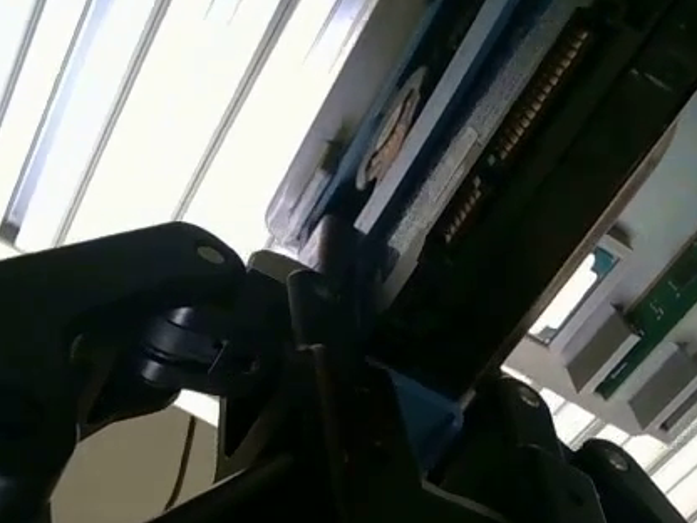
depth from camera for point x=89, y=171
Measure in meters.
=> 0.283 meters.
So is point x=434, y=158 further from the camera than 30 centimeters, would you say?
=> No
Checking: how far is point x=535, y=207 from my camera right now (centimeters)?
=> Looks like 11.0 centimeters.
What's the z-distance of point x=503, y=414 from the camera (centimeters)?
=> 11.1 centimeters.
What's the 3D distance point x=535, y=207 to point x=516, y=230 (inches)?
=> Around 0.2 inches, point to point.
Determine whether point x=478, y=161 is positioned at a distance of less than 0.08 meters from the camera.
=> No
